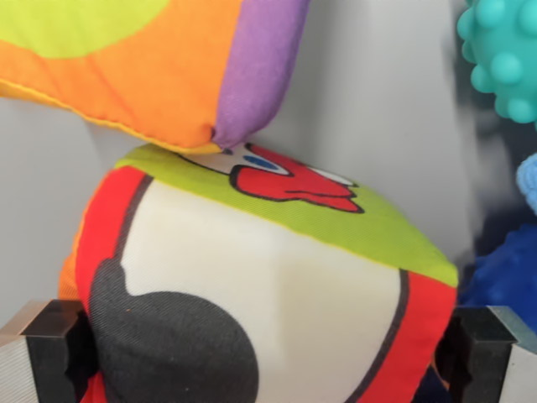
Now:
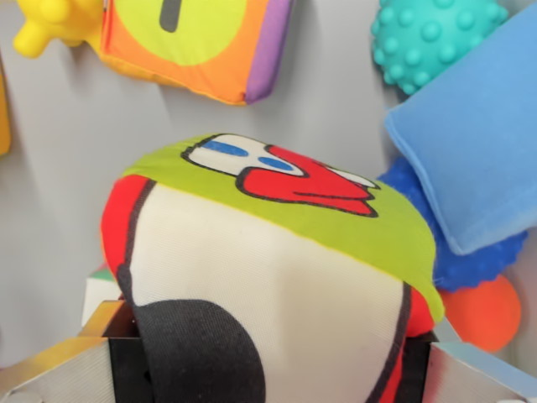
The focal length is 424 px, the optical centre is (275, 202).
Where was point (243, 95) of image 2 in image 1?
[211, 130]
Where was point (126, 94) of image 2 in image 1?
[16, 114]
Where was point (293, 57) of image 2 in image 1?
[315, 46]
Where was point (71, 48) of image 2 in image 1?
out of view
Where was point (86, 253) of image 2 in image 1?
out of view
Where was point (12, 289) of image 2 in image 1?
out of view
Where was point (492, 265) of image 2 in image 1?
out of view
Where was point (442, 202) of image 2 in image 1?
out of view
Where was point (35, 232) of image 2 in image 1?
out of view
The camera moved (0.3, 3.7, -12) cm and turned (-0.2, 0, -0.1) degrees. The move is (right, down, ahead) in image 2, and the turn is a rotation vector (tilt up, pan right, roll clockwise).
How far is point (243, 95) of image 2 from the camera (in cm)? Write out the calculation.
In image 1: (211, 130)
Lens distortion: small
Corrected for the turn = (211, 130) rotated by (0.2, 0, 0.1) degrees = (211, 128)
Disparity in y = 128 - 95 = 33 px
Pixels from centre = 128 - 202 = -74 px
Depth = (focal length * move down - pixels from centre * move ahead) / disparity = (424 * 3.7 - (-74) * (-12)) / 33 = (1568.8 - 888) / 33 = 680.8 / 33 = 20.6 cm
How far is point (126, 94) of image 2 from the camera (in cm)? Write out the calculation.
In image 1: (16, 114)
Lens distortion: small
Corrected for the turn = (16, 114) rotated by (0.2, 0, 0.1) degrees = (16, 112)
Disparity in x = 16 - 126 = -110 px
Pixels from centre = 16 - 275 = -259 px
Depth = (focal length * move right - pixels from centre * move ahead) / disparity = (424 * 0.3 - (-259) * (-12)) / (-110) = (127.2 - 3108) / (-110) = -2980.8 / (-110) = 27.1 cm
